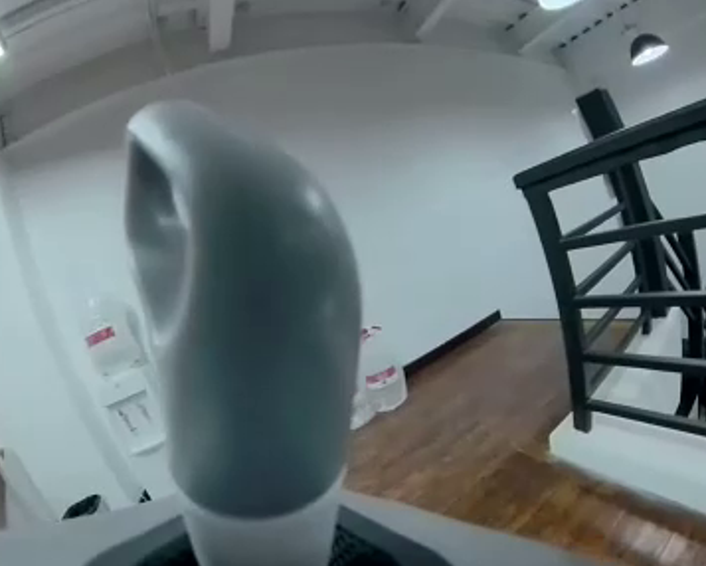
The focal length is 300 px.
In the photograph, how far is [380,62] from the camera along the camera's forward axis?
250.5cm

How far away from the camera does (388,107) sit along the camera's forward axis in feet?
8.099

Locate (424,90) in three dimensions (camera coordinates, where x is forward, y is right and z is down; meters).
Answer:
(2.680, 0.715, -1.781)

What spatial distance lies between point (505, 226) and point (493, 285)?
618 mm

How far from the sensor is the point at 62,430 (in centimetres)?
107.6

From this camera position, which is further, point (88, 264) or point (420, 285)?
point (420, 285)

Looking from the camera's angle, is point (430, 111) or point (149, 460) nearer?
point (149, 460)

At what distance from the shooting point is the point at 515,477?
96.7 cm

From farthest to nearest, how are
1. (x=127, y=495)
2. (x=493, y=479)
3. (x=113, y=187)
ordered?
1. (x=113, y=187)
2. (x=127, y=495)
3. (x=493, y=479)

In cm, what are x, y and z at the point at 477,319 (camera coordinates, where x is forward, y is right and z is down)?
(264.0, 110.0, 29.5)

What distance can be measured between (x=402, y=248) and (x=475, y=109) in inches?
73.08

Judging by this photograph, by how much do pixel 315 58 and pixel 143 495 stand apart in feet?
11.297

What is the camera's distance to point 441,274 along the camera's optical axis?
2501 mm

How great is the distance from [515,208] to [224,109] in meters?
2.772

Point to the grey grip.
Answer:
[244,333]

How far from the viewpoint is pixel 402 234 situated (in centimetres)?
237.2

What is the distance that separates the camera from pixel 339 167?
2.203m

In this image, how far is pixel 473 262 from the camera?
8.770 ft
